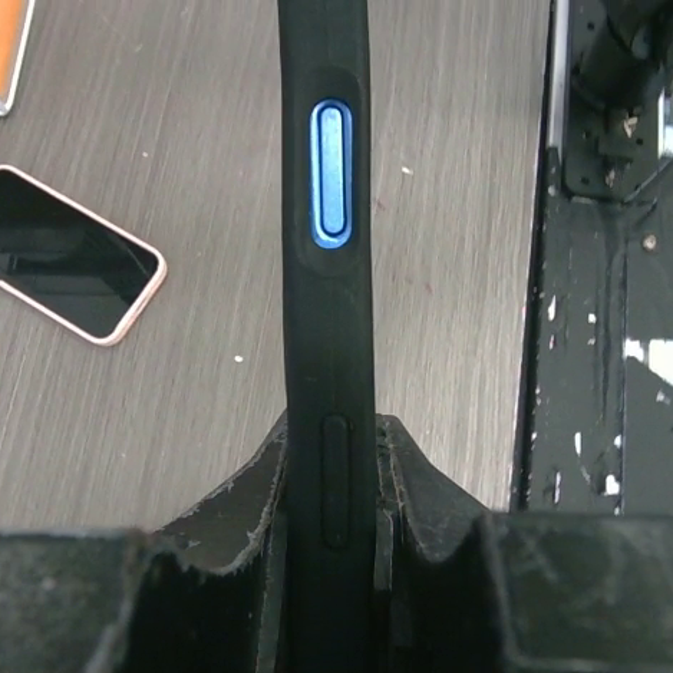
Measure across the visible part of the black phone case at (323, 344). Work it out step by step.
Physical size ≈ 1.2 cm
Endpoints: (284, 344), (373, 344)
Size in the image = 373 - 284 = 89 px
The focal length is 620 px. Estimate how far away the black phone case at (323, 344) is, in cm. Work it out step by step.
Distance = focal length · physical size / size in the image = 620 · 1.2 / 89 = 8.4 cm
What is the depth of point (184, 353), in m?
0.420
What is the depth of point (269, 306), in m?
0.431
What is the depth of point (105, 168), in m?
0.455
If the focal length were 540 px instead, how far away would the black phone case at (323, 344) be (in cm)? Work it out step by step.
Distance = focal length · physical size / size in the image = 540 · 1.2 / 89 = 7.3 cm
